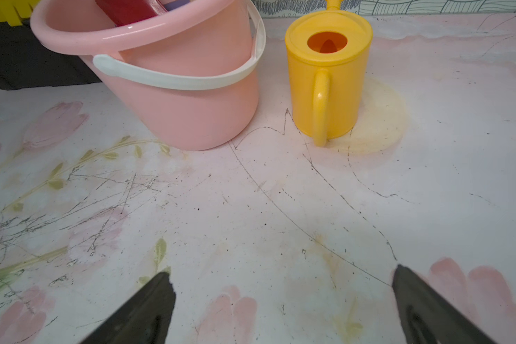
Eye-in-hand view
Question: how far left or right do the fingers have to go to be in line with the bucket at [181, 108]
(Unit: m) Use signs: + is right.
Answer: -0.110

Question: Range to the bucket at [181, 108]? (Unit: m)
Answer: 0.255

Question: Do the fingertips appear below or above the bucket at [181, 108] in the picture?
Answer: below

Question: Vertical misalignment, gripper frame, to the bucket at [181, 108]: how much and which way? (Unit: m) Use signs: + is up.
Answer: 0.012

